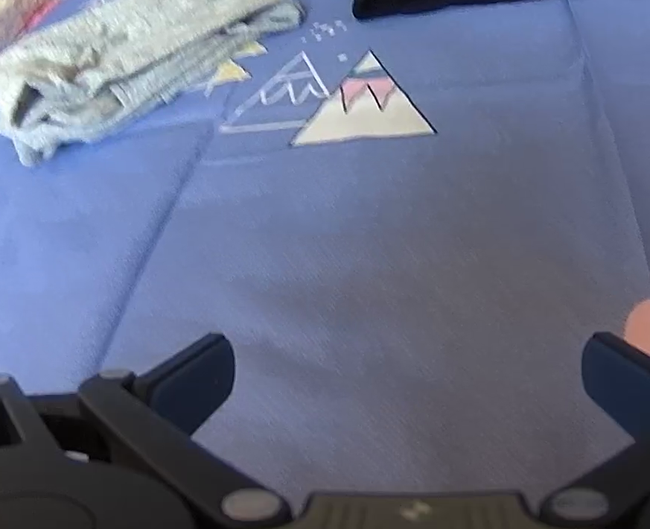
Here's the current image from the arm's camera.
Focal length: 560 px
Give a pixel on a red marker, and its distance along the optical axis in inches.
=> not found
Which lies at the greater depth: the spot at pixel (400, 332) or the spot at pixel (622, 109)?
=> the spot at pixel (622, 109)
